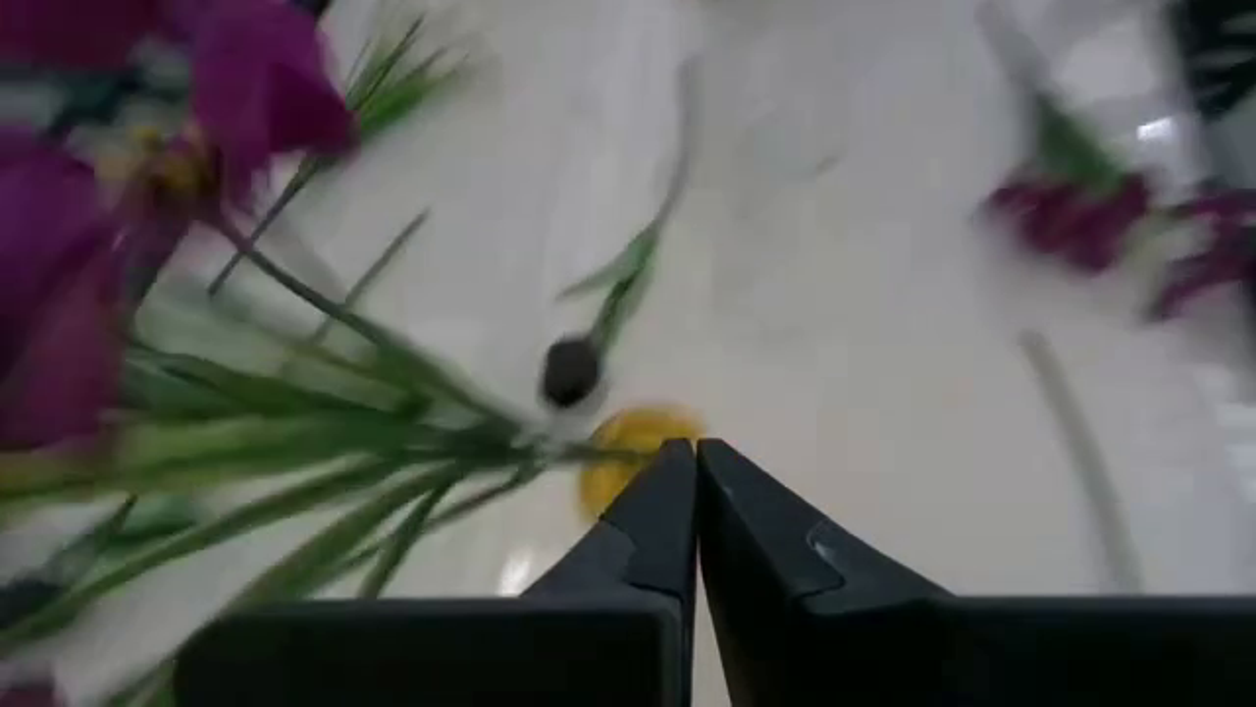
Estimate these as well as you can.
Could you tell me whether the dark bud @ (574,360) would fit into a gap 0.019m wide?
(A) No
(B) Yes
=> (A)
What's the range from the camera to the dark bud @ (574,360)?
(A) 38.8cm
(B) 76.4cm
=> (A)
